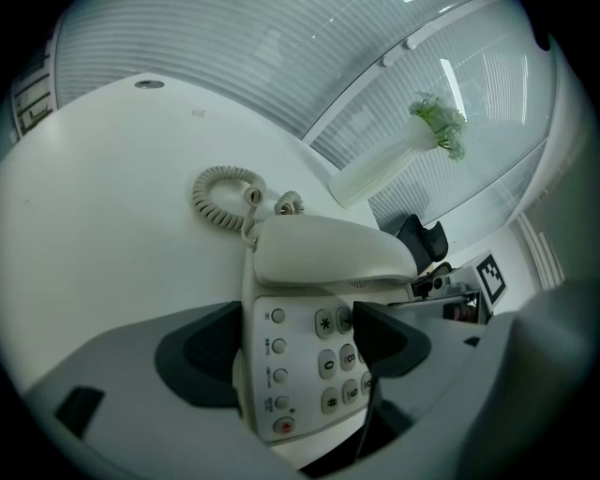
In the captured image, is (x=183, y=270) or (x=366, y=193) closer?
(x=183, y=270)

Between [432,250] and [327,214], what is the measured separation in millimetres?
939

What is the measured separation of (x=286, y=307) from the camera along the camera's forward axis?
7.3 centimetres

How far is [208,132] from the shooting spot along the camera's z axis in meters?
0.155

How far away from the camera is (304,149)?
327mm

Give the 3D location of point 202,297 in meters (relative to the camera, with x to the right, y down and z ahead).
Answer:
(-0.072, 0.044, 0.088)

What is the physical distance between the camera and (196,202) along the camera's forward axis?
0.344 feet

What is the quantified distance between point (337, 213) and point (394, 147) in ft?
0.539

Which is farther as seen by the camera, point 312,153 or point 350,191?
point 312,153

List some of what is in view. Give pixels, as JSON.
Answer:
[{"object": "telephone", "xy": [319, 280]}]

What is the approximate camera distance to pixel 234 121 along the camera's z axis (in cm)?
20.6

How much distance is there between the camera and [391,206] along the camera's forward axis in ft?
2.313

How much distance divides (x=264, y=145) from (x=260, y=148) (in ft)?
0.065

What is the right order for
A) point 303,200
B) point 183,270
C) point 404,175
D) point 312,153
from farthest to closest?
point 404,175 > point 312,153 > point 303,200 > point 183,270

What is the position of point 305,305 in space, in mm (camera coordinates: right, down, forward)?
(2, 39, 78)

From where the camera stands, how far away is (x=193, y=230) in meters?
0.103

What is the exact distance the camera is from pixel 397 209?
0.723 m

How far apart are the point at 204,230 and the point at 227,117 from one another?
242mm
